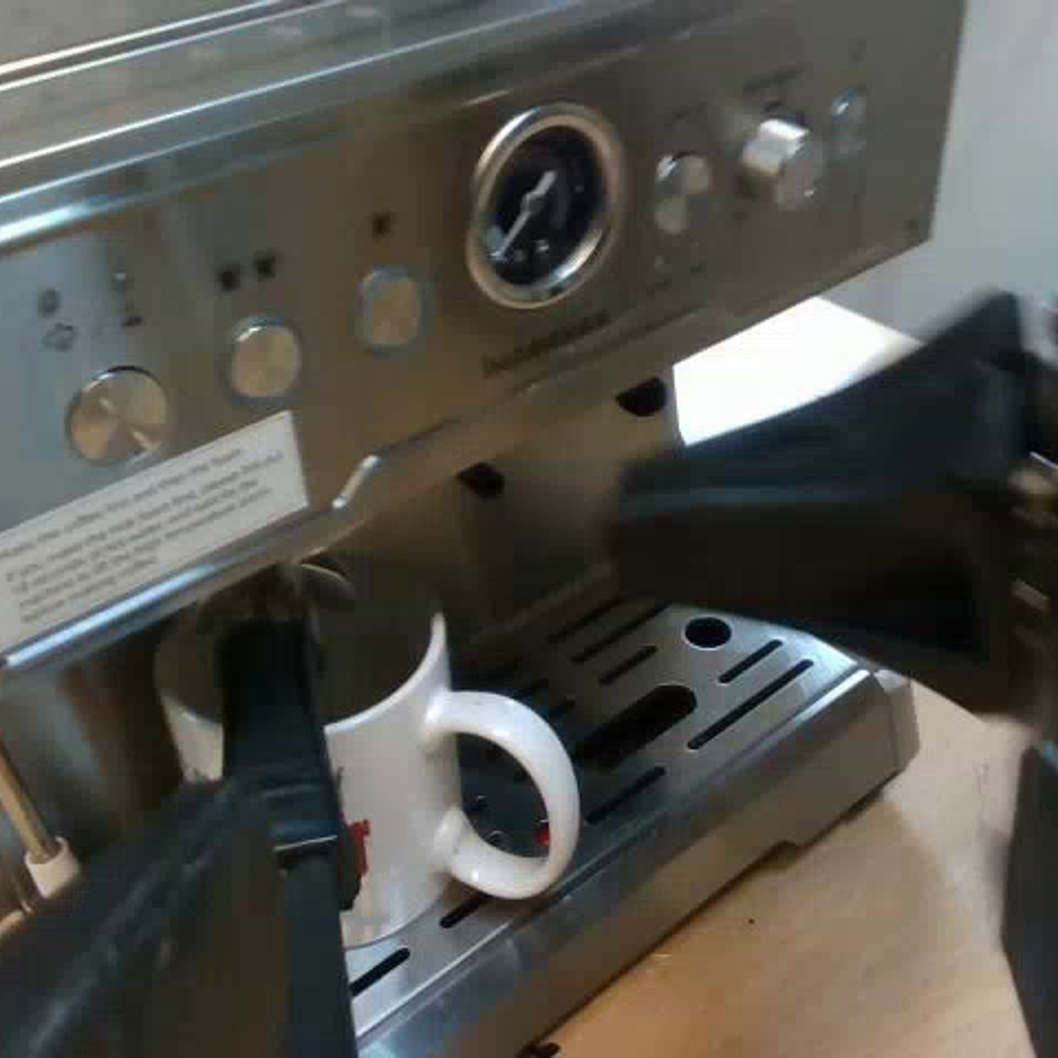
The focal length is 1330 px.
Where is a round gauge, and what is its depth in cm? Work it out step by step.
Position in the image: (547, 188)
Opposite edges: (534, 305), (558, 104)
Apparent size = √((558 − 534)² + (305 − 104)²) = 202 px
Real size ≈ 4.4 cm
Distance from the camera = focal length × real size ÷ apparent size = 1330 × 4.4 ÷ 202 = 29.0 cm
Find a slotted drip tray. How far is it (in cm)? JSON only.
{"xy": [724, 737], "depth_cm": 47.7}
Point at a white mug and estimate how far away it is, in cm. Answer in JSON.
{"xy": [395, 715], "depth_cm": 36.3}
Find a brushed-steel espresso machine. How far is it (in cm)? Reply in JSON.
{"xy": [258, 285], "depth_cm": 25.3}
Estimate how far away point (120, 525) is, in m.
0.257
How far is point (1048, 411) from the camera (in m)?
0.205
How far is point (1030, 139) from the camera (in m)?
1.404
